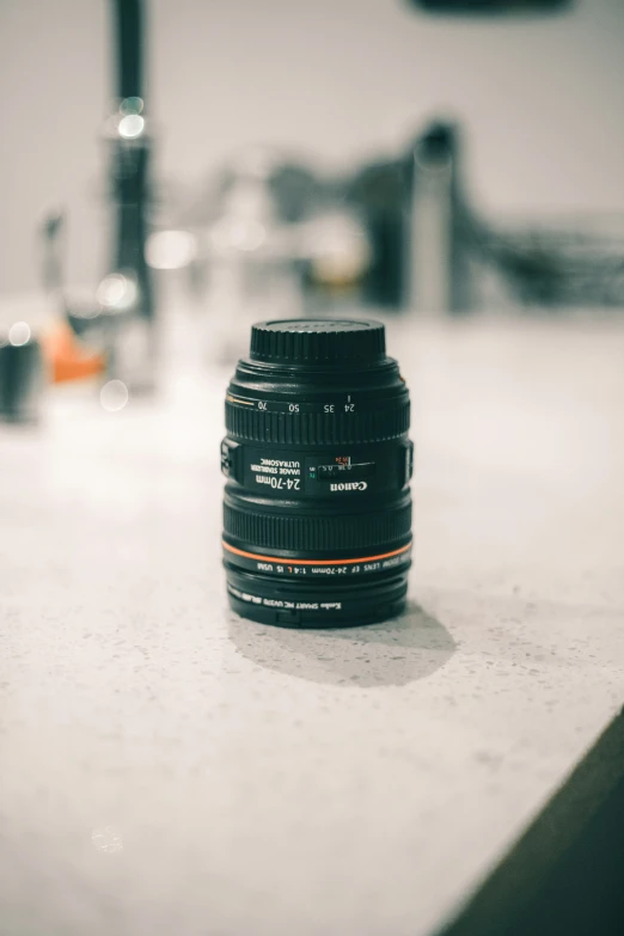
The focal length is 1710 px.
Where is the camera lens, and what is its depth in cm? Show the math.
Position in the image: (317, 477)
Edges: (317, 625), (319, 319)
Size in pixels = √((319 − 317)² + (625 − 319)²) = 306 px
Real size ≈ 13.2 cm
Distance from the camera = focal length × real size ÷ size in pixels = 1710 × 13.2 ÷ 306 = 73.8 cm
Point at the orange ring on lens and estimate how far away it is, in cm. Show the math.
Position in the image: (313, 561)
Edges: (225, 546), (404, 551)
Size in pixels = √((404 − 225)² + (551 − 546)²) = 179 px
Real size ≈ 7.7 cm
Distance from the camera = focal length × real size ÷ size in pixels = 1710 × 7.7 ÷ 179 = 73.6 cm
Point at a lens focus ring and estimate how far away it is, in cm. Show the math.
Position in the image: (317, 527)
Edges: (224, 527), (410, 527)
Size in pixels = 410 − 224 = 186 px
Real size ≈ 8.0 cm
Distance from the camera = focal length × real size ÷ size in pixels = 1710 × 8.0 ÷ 186 = 73.5 cm
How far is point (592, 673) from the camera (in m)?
0.70
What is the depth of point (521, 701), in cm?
67.5
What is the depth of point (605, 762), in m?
0.64
